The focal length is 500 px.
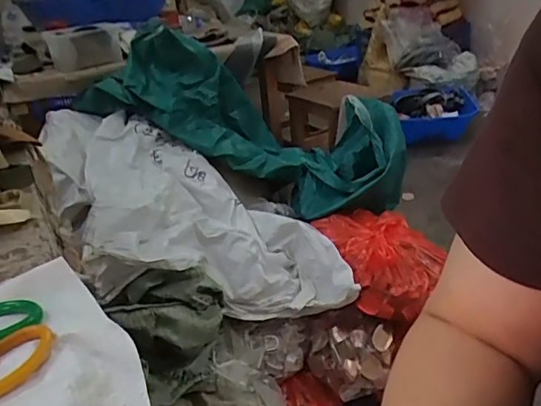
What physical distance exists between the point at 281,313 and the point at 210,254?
7.78 inches

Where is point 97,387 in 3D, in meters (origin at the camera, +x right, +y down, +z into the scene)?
(-0.124, 0.132, 0.358)

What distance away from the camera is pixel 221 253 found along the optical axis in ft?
3.40

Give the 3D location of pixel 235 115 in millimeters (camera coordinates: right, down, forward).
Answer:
(-101, -252, 1436)

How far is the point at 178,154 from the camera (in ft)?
4.04

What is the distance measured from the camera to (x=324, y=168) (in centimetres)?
139.2

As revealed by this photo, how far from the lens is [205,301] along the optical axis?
0.91 m

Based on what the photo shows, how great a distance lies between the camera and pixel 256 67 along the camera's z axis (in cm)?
165.0

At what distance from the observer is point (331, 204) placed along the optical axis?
129.0cm

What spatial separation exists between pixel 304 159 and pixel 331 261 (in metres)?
0.40

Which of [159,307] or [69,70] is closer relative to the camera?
[159,307]

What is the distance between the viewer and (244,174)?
1314 mm

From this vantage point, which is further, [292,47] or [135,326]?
[292,47]

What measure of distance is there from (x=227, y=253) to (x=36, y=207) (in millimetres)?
478

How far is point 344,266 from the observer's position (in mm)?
1063

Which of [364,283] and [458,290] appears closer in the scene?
[458,290]

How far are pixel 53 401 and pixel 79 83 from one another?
1.14m

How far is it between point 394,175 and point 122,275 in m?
0.76

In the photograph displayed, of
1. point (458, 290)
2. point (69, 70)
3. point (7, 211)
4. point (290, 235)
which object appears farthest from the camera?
point (69, 70)

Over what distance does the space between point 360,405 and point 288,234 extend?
41.8 centimetres

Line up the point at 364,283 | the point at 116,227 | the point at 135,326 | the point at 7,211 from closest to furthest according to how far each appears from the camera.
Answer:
the point at 7,211 → the point at 135,326 → the point at 116,227 → the point at 364,283

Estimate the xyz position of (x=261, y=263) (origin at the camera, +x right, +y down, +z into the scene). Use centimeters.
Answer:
(-2.0, 12.9, 106.8)

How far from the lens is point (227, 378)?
0.94 m
